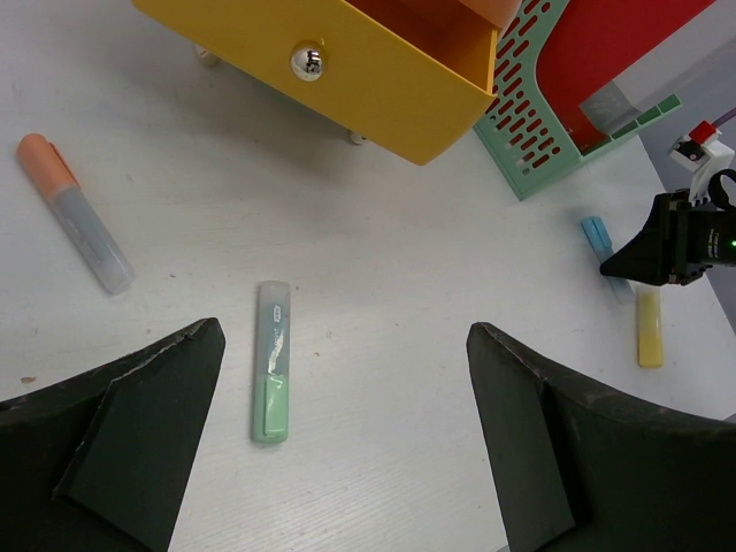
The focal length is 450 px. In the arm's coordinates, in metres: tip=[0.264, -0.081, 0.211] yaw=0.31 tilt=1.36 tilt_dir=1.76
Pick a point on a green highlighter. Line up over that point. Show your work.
Green highlighter: at (271, 362)
Spot straight below the gripper: (221, 413)
Error right in the image ≈ 0.028 m
Error up in the image ≈ 0.035 m
Image right, in the arm's axes = (cos(yaw), sin(yaw)) = (cos(0.31), sin(0.31)) = (0.952, 0.305)
Image up, in the arm's axes = (-sin(yaw), cos(yaw)) = (-0.305, 0.952)
Move = error right * image right + error up * image up = 0.028 * (0.952, 0.305) + 0.035 * (-0.305, 0.952) = (0.016, 0.042) m
New position = tip + move = (0.264, -0.081) + (0.016, 0.042) = (0.280, -0.039) m
Distance to move = sqrt(0.016^2 + 0.042^2) = 0.045 m
Lined up already (within 0.02 m)? 0.045 >= 0.02, so no
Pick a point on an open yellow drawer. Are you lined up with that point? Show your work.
Open yellow drawer: at (345, 56)
Spot straight below the gripper: (221, 413)
Error right in the image ≈ 0.017 m
Error up in the image ≈ 0.187 m
Image right, in the arm's axes = (cos(yaw), sin(yaw)) = (cos(0.31), sin(0.31)) = (0.952, 0.305)
Image up, in the arm's axes = (-sin(yaw), cos(yaw)) = (-0.305, 0.952)
Move = error right * image right + error up * image up = 0.017 * (0.952, 0.305) + 0.187 * (-0.305, 0.952) = (-0.041, 0.183) m
New position = tip + move = (0.264, -0.081) + (-0.041, 0.183) = (0.223, 0.102) m
Distance to move = sqrt((-0.041)^2 + 0.183^2) = 0.188 m
Lined up (within 0.02 m)? 0.188 >= 0.02, so no
